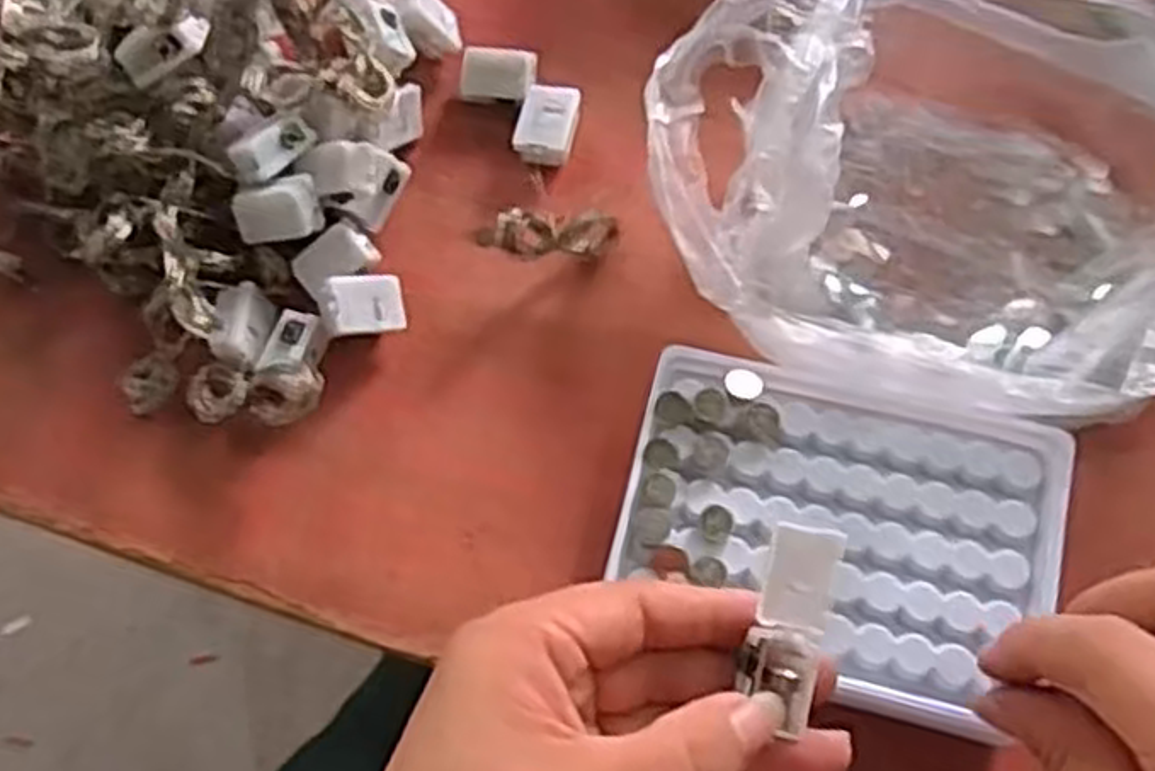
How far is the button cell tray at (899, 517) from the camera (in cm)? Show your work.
Edge pixels: (623, 495), (1057, 603)
Actual span ≈ 13.6 cm
Span in the image = sqrt((1057 - 623)^2 + (603 - 495)^2) = 447 px
Focal length ≈ 1160 px
Depth = focal length * actual span / span in the image = 1160 * 13.6 / 447 = 35.3 cm
